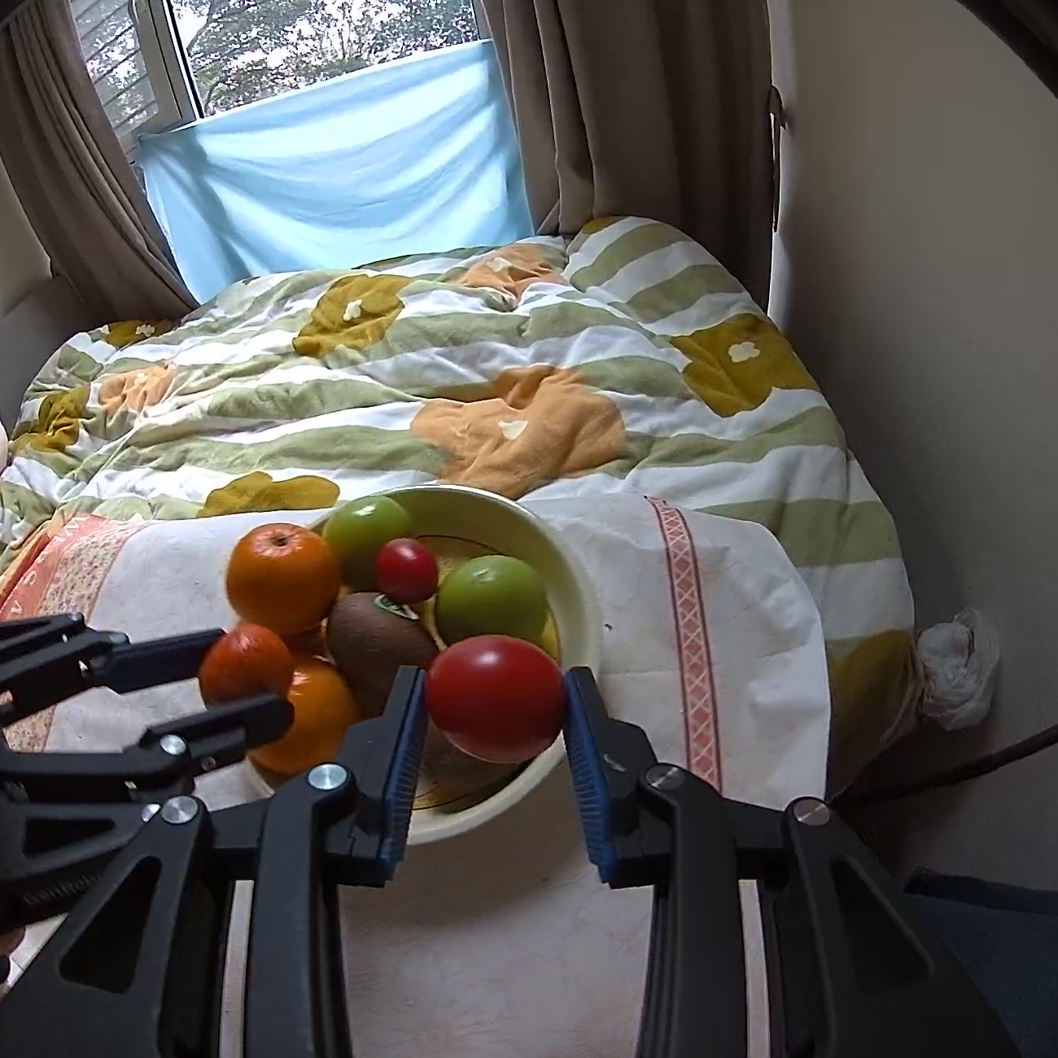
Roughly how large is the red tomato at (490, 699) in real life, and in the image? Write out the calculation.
Real size ≈ 3.1 cm
Opposite edges: (427, 699), (566, 699)
Apparent size = 566 − 427 = 139 px
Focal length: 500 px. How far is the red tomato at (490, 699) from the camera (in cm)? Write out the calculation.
Depth = focal length × real size ÷ apparent size = 500 × 3.1 ÷ 139 = 11.2 cm
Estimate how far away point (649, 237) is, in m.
0.777
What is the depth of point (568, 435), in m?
0.593
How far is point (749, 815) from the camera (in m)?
0.069
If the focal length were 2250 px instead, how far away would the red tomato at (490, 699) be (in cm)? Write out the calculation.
Depth = focal length × real size ÷ apparent size = 2250 × 3.1 ÷ 139 = 50.2 cm
